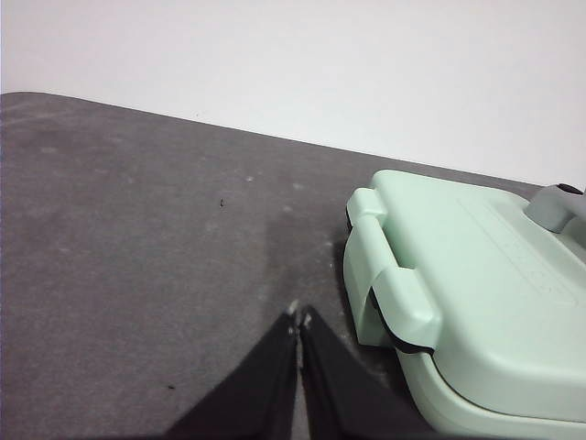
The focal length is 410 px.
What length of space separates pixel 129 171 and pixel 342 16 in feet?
1.296

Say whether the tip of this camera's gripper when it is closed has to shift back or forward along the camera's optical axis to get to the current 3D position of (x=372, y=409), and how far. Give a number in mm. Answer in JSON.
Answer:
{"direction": "back", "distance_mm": 52}

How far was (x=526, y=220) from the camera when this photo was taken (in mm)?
366

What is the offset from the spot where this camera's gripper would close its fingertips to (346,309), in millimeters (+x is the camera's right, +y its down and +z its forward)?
(38, 45, 226)

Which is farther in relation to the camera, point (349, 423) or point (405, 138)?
point (405, 138)

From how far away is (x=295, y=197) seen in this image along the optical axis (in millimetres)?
519

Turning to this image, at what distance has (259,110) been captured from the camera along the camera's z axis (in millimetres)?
694

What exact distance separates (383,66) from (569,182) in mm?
442

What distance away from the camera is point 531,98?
0.716 metres

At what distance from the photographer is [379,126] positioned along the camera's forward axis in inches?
28.50

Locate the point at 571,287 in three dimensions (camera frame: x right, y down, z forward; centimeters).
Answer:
(17.8, 4.4, 27.4)

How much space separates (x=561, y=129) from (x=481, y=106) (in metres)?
0.164

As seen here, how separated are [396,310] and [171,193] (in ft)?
0.999

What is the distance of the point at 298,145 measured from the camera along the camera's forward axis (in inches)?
27.62

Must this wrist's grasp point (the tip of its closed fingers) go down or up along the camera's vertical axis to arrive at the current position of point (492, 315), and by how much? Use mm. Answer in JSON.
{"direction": "down", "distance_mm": 23}

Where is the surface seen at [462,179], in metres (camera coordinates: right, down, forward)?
(0.285, -0.072, 0.730)

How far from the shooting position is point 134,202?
1.398ft

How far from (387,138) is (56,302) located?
0.587 m

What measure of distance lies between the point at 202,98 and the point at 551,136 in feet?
2.027

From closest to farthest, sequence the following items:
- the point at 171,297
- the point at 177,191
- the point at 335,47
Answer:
the point at 171,297 < the point at 177,191 < the point at 335,47

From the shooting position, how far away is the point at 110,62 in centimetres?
64.1

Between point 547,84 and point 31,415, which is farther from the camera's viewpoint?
point 547,84

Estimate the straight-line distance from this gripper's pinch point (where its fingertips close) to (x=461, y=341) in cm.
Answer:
12.9

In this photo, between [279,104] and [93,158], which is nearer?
[93,158]

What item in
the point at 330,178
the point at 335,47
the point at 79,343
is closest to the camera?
the point at 79,343

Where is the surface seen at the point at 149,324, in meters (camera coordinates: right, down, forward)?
(-0.104, 0.072, 0.290)

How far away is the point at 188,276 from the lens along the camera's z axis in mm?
343
